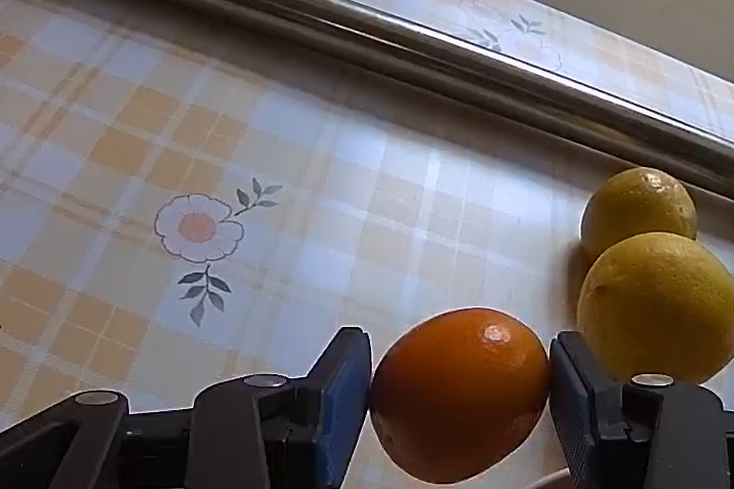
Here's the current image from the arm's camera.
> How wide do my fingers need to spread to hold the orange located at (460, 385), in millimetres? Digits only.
36
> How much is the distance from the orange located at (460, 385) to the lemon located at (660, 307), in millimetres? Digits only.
127
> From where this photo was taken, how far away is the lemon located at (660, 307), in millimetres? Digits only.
242
